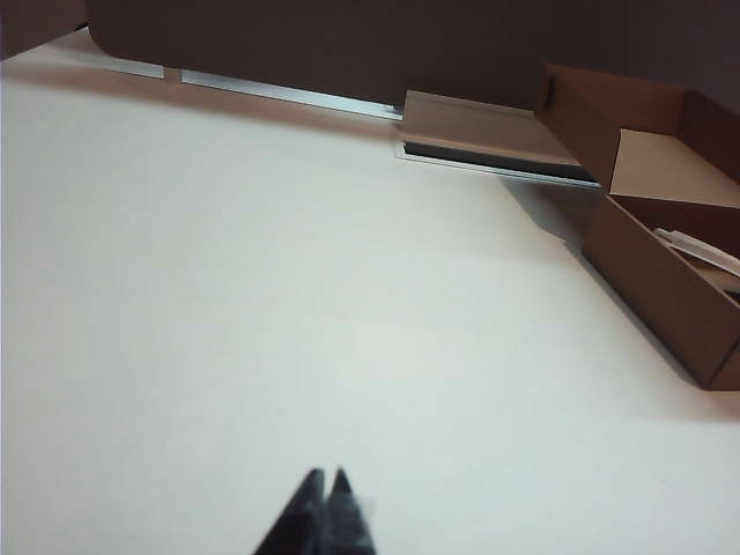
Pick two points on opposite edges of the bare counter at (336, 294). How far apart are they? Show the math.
Physical span ≈ 44.5 cm
Edge pixels: (7, 294), (609, 294)
Apparent span = 609 − 7 = 602 px
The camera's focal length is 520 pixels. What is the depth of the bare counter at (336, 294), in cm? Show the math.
Distance = focal length × physical span / apparent span = 520 × 44.5 / 602 = 38.4 cm
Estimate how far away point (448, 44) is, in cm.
69.2
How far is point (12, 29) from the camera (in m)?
0.749
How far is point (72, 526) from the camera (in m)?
0.216
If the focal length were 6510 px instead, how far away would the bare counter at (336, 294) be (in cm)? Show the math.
Distance = focal length × physical span / apparent span = 6510 × 44.5 / 602 = 481.2 cm
